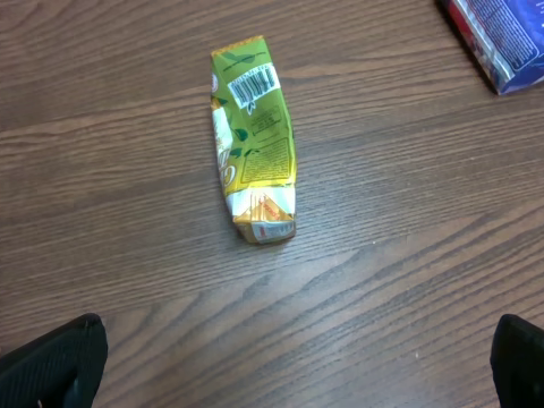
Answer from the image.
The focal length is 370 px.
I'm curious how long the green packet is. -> 0.136 m
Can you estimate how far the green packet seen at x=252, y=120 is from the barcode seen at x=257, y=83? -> 0.025 m
